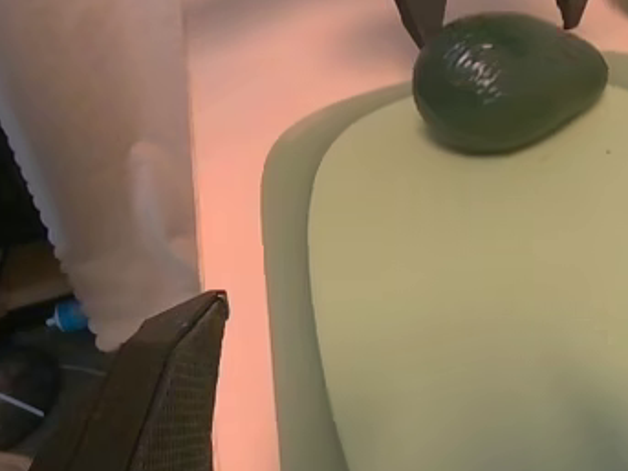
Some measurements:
- is the point at (x=326, y=99) nearer to camera compared to the point at (x=495, y=299)
Options: Yes | No
- No
- How much extra depth does the point at (x=88, y=264) have over the point at (x=328, y=39)?
Options: 0.698 m | 0.199 m | 0.302 m | 0.459 m
- 0.698 m
- whats closer to the camera the point at (x=552, y=444) or the point at (x=418, y=343)
Options: the point at (x=552, y=444) | the point at (x=418, y=343)
- the point at (x=552, y=444)
- Camera-to-point at (x=423, y=415) range?
Options: 0.218 m | 0.431 m | 0.111 m
- 0.218 m
- distance from the point at (x=495, y=299) to the point at (x=326, y=99)?
Options: 0.350 m | 0.040 m | 0.083 m | 0.170 m
- 0.170 m
